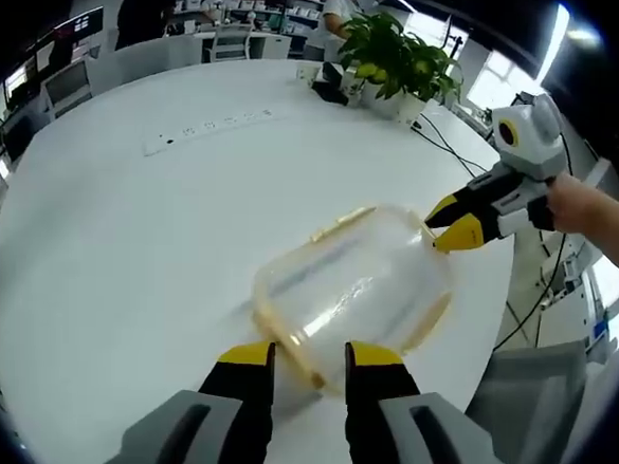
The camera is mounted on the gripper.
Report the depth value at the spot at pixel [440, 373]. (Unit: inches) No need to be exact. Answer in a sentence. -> The spot at pixel [440, 373] appears at a camera distance of 7 inches.
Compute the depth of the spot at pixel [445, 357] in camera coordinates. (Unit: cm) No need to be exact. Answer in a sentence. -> The spot at pixel [445, 357] appears at a camera distance of 20 centimeters.
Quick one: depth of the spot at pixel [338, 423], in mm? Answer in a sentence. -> The distance between the lens and the spot at pixel [338, 423] is 144 millimeters.
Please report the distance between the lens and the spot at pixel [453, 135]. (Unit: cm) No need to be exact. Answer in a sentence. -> From the viewpoint of this photo, the spot at pixel [453, 135] is 77 centimeters away.
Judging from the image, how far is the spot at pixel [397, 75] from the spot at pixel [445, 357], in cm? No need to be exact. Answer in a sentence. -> From the spot at pixel [397, 75] to the spot at pixel [445, 357] it is 62 centimeters.
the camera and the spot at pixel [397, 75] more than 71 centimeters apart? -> No
